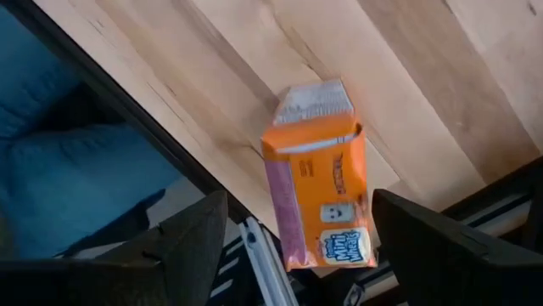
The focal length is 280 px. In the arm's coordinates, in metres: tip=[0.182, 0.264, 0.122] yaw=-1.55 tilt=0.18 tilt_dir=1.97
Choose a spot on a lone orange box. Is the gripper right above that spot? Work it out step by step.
Lone orange box: at (321, 198)
Spot straight below the gripper: (304, 192)
Error right in the picture: about 0.007 m
Error up in the picture: about -0.001 m
Picture right, in the arm's axes = (cos(yaw), sin(yaw)) = (cos(-1.55), sin(-1.55)) = (0.021, -1.000)
Picture up, in the arm's axes = (-sin(yaw), cos(yaw)) = (1.000, 0.021)
Move = error right * picture right + error up * picture up = 0.007 * (0.021, -1.000) + (-0.001) * (1.000, 0.021) = (-0.001, -0.007) m
New position = tip + move = (0.182, 0.264) + (-0.001, -0.007) = (0.181, 0.257) m
Distance to move = sqrt((-0.001)^2 + (-0.007)^2) = 0.007 m
Lined up (within 0.02 m)? 0.007 < 0.02, so yes
